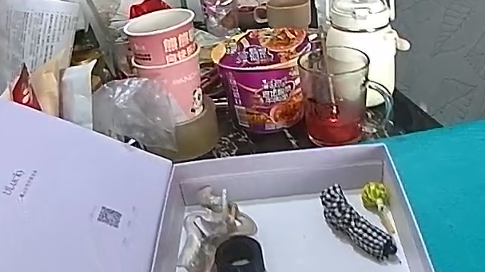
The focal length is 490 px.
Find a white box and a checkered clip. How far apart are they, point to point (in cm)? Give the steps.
White box: pixel (43, 214), depth ≈ 35.7 cm
Checkered clip: pixel (371, 239), depth ≈ 43.5 cm
Offset in the image plane ≈ 27.2 cm
Depth offset = 43.5 - 35.7 = 7.8 cm
Straight-line distance = sqrt(offset in the image plane^2 + depth offset^2) = sqrt(27.2^2 + 7.8^2) = 28.3 cm
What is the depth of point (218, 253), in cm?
42.7
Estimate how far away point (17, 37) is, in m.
0.557
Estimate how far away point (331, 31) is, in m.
0.644
